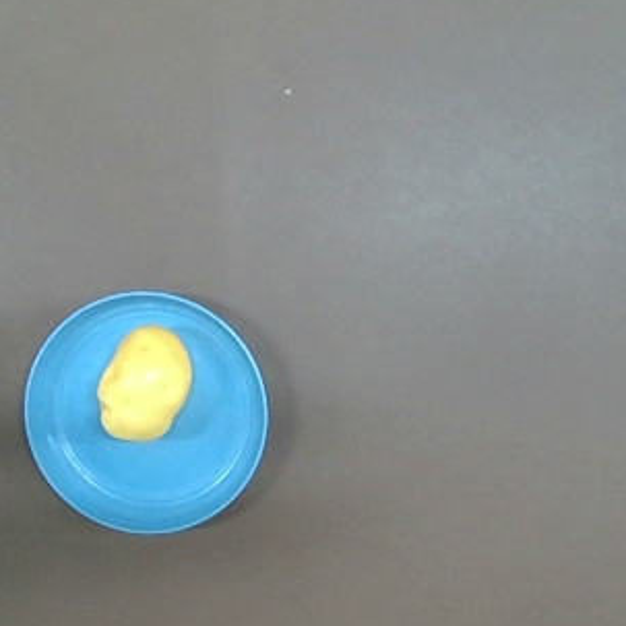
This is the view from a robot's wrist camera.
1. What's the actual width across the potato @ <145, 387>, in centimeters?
6.5 centimeters
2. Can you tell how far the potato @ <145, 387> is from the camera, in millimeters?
604 millimeters
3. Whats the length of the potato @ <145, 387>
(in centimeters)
9.3 centimeters
